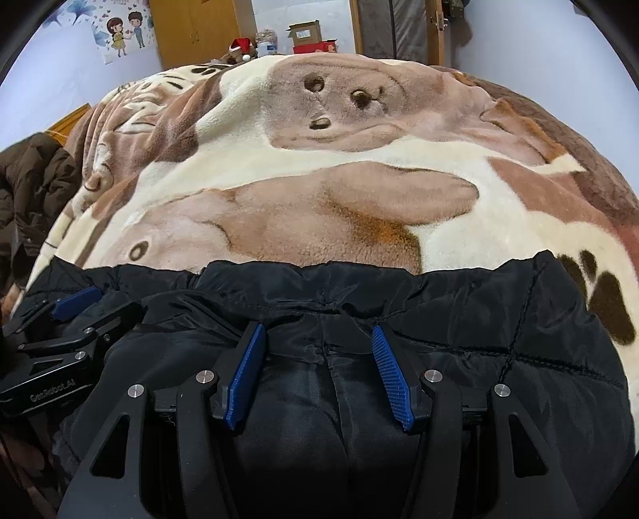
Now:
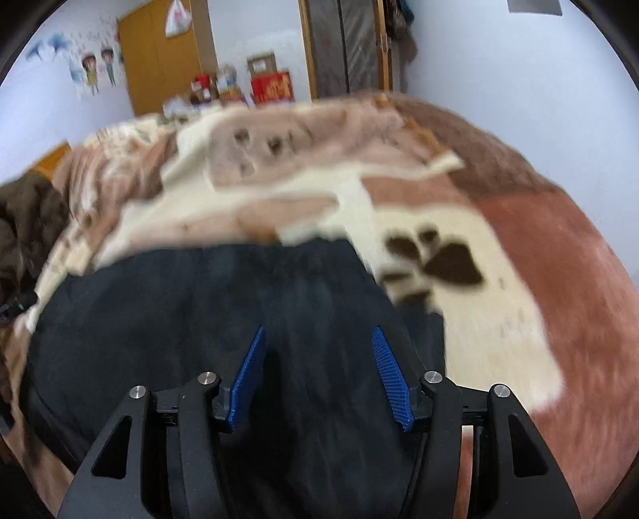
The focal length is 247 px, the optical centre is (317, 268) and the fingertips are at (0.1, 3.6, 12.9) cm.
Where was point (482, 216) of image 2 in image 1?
[623, 246]
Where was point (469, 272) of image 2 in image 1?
[622, 318]
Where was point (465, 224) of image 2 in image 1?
[611, 252]
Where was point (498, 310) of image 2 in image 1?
out of view
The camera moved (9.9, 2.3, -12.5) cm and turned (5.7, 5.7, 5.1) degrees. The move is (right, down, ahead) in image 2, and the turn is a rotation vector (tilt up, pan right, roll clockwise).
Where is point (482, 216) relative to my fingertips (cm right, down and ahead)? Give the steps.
Match in image 1: (623, 246)
Lens distortion: too large to triangulate
Depth by eye ≈ 25.2 cm
Right of the camera ≈ 20.4 cm
Down from the camera ≈ -6.4 cm
Offset = (right, down, depth) - fingertips = (20.4, -6.4, 25.2) - (0.1, 3.6, 12.9) = (20.3, -10.0, 12.3) cm
Between the fingers? no
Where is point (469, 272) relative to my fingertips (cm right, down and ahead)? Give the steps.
Match in image 1: (622, 318)
Lens distortion: too large to triangulate
Depth by eye ≈ 21.9 cm
Right of the camera ≈ 15.6 cm
Down from the camera ≈ 0.3 cm
Offset = (right, down, depth) - fingertips = (15.6, 0.3, 21.9) - (0.1, 3.6, 12.9) = (15.5, -3.3, 9.0) cm
Between the fingers? no
